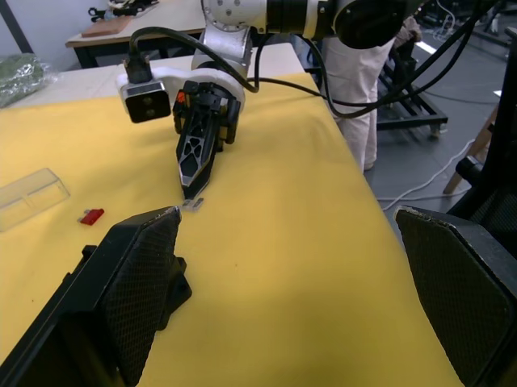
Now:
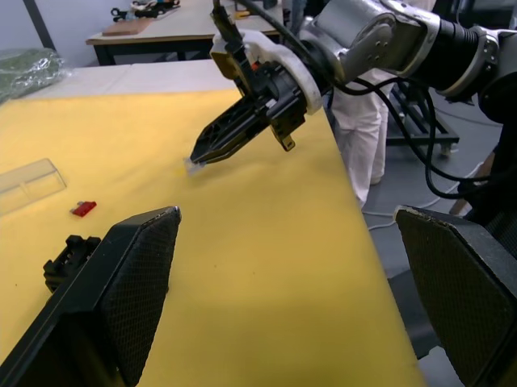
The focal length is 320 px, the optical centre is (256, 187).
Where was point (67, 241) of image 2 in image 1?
[83, 252]
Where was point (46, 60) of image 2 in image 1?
[29, 65]
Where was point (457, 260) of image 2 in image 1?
on the gripper
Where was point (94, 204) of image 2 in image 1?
[101, 211]
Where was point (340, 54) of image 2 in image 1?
moved
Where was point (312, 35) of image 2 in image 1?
moved
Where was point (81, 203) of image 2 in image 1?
[88, 211]
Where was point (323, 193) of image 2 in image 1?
[333, 184]
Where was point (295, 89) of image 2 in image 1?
moved
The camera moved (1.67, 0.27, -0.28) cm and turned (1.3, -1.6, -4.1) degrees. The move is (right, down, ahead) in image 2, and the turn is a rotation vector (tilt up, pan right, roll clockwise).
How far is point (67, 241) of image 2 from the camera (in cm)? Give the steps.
In image 1: (83, 252)
Lens distortion: small
With the camera's turn undone = (83, 252) rotated by (-1.3, 1.6, 4.1) degrees = (89, 246)
Disparity in x = 89 - 67 = 22 px
Pixels from centre = 89 - 256 = -167 px
Depth = (focal length × move right - pixels from centre × move ahead) / disparity = (320 × 1.67 - (-167) × (-0.28)) / 22 = (534.4 - 46.76) / 22 = 487.64 / 22 = 22.2 cm
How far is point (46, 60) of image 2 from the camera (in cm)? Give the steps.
In image 1: (29, 65)
Lens distortion: small
With the camera's turn undone = (29, 65) rotated by (-1.3, 1.6, 4.1) degrees = (53, 60)
Disparity in x = 53 - 46 = 7 px, too small to triangulate
Depth ≈ 64.5 cm
